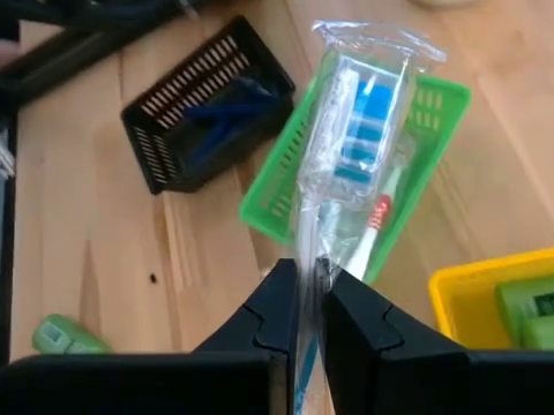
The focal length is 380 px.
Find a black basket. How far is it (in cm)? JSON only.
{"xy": [234, 58], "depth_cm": 39.6}
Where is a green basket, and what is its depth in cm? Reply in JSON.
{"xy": [442, 96], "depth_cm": 26.5}
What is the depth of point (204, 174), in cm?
36.6
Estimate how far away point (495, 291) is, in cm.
24.3
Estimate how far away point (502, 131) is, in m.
0.296
